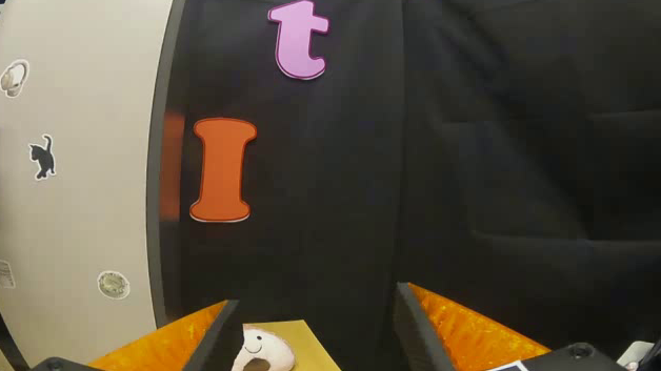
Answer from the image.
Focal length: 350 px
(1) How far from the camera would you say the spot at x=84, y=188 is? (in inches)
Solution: Somewhere near 14.1 inches.
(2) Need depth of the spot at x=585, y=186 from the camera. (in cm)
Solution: Estimated at 67.1 centimeters.
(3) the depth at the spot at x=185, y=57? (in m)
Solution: Roughly 0.516 meters from the viewpoint.
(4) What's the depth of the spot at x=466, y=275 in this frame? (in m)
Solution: The depth is 0.960 meters.
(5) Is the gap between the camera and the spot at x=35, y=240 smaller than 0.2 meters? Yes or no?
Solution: no
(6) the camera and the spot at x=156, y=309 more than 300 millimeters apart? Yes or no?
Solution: yes
